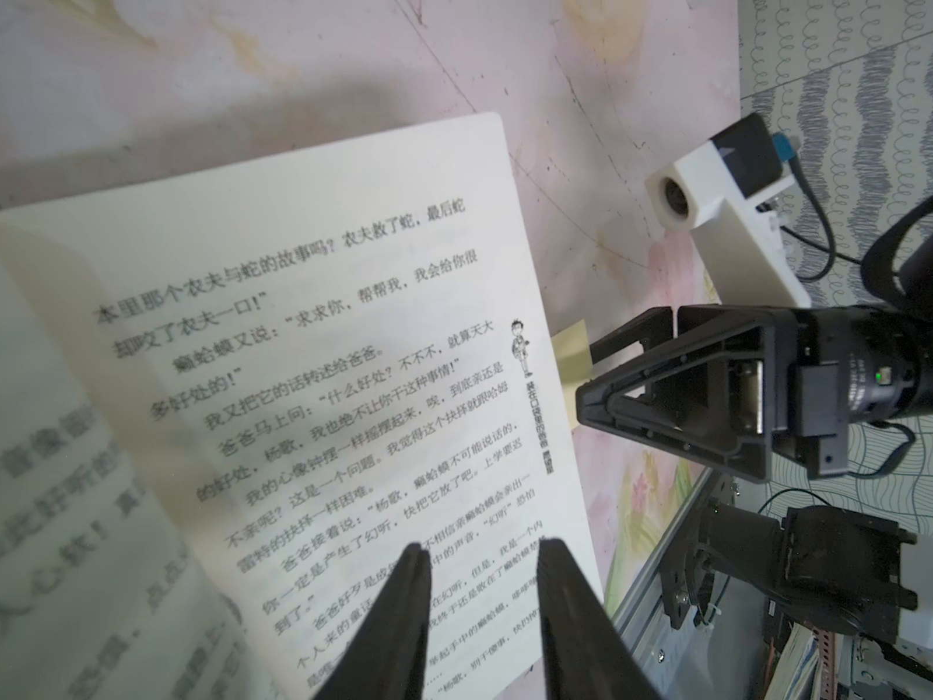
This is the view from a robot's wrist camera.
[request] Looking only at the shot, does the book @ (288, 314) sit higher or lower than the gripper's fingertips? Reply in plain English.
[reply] The book @ (288, 314) is higher in the shot.
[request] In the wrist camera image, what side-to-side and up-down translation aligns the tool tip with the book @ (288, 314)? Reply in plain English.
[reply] Roughly 55 mm to the left and 45 mm up.
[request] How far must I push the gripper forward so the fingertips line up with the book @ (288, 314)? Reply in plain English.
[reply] 38 mm more.
